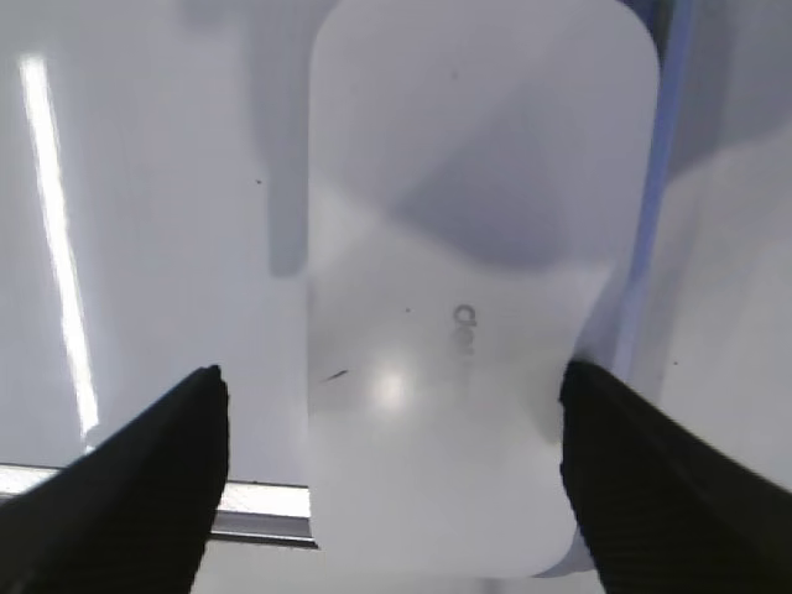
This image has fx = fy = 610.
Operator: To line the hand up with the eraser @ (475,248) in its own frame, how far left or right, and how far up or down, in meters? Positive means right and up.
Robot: (+0.016, +0.030)
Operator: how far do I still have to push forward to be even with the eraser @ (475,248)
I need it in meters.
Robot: 0.008
